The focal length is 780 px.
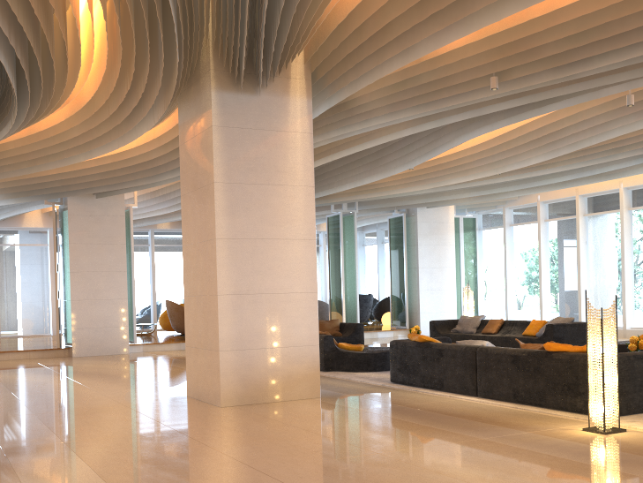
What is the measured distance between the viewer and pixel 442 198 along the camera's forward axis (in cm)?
1986

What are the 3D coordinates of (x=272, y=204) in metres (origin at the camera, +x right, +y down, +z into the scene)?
(-0.56, -0.42, 9.07)

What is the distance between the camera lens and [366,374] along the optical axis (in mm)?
11469

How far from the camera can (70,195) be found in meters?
17.1

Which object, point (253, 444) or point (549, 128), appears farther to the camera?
point (549, 128)

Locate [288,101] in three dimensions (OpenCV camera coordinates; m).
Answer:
(-0.38, -1.61, 9.26)

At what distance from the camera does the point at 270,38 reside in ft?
26.6

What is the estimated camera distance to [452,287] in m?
21.9

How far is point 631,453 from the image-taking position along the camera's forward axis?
18.3ft

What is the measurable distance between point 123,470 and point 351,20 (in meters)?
4.88

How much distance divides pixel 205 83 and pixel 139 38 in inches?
47.4

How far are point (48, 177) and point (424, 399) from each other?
35.6 ft

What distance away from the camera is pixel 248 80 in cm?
904

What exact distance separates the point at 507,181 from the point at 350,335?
5.23m

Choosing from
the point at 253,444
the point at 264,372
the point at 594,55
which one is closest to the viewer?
the point at 253,444

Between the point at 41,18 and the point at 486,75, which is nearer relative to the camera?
the point at 41,18

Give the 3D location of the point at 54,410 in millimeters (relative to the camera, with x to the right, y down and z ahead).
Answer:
(-3036, 1912, 8779)

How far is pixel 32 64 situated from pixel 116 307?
8147 mm

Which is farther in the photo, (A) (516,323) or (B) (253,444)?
(A) (516,323)

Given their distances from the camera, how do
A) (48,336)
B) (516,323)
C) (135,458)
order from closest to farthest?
(135,458) < (516,323) < (48,336)

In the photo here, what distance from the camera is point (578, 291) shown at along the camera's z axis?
19.5 m

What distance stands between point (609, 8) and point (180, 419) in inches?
228

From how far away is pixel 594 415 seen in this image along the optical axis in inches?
256
